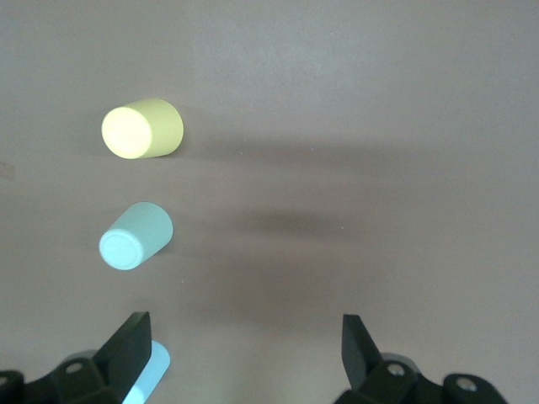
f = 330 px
Of the two sideways gaps around the light blue cup @ x=143, y=231, is the gap to the left border the larger one?

No

Should the camera pan left to bring the light blue cup @ x=143, y=231 to the centre of the shot?

Yes

If a horizontal line sweeps up the photo from its bottom edge, which would it touch first, the light blue cup @ x=143, y=231 or the yellow cup @ x=145, y=128?

The light blue cup

